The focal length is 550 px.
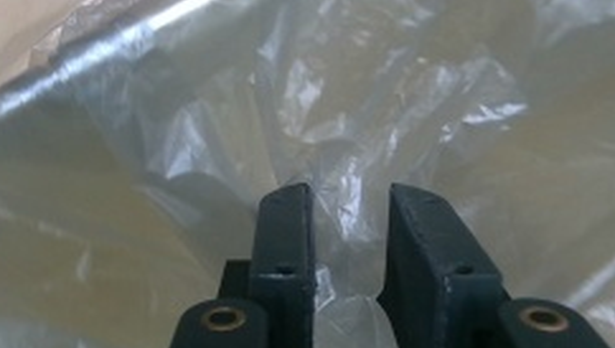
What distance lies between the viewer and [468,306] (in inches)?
2.88

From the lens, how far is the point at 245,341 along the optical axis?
0.207ft

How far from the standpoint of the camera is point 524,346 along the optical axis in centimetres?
6.3

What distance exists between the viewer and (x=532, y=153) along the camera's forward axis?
0.225 m

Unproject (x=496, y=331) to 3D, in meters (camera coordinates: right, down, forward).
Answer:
(0.023, 0.020, 0.068)

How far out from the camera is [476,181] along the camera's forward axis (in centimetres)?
21.6

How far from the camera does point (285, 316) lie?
75 millimetres

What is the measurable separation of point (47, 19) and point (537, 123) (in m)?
0.197

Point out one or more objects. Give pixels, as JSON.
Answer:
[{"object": "bag", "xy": [555, 82]}]

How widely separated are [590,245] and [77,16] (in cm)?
22.0

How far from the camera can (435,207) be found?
95 millimetres

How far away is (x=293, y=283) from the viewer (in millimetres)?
74

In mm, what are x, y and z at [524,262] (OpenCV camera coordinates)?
(85, 35, 215)
